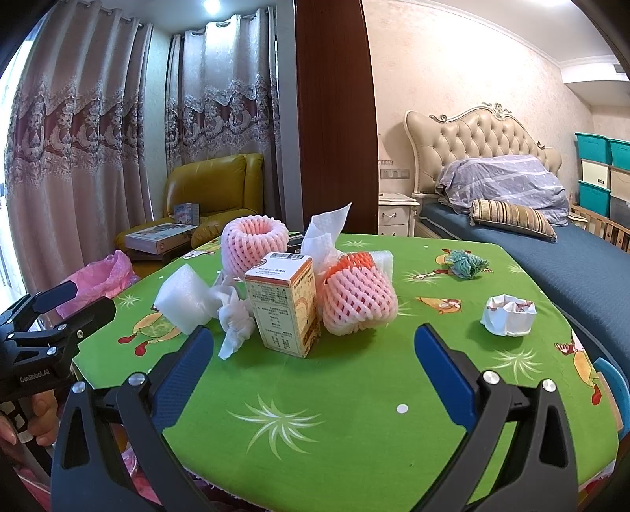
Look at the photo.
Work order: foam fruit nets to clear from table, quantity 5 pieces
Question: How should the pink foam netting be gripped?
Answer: Gently, without squashing it

Question: For my lab report, what is the width of the carton near [281, 303]?
Answer: approx. 66 mm

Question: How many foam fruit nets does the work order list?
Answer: The work order lists 5 pieces.

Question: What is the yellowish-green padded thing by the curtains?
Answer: It is an armchair.

Question: What's the span of the carton near [281, 303] along its longest direction?
Answer: approx. 111 mm

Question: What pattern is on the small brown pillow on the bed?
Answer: Stripes

